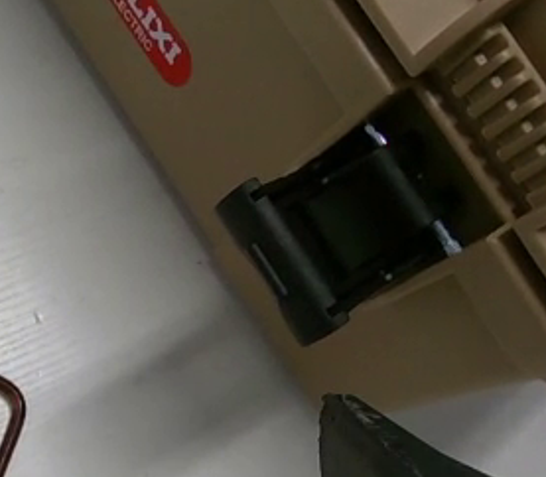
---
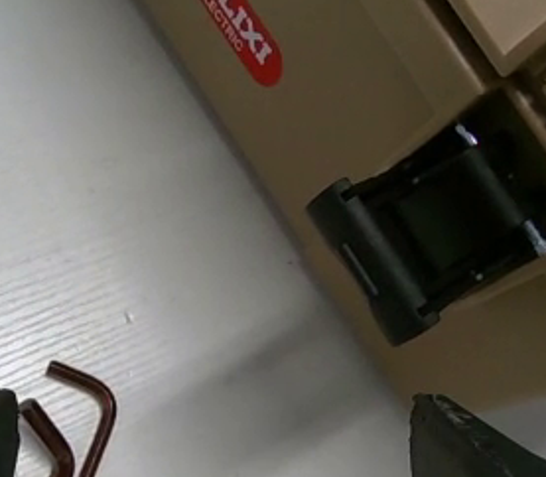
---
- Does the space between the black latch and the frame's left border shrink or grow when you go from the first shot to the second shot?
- Grow
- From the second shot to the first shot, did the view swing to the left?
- No
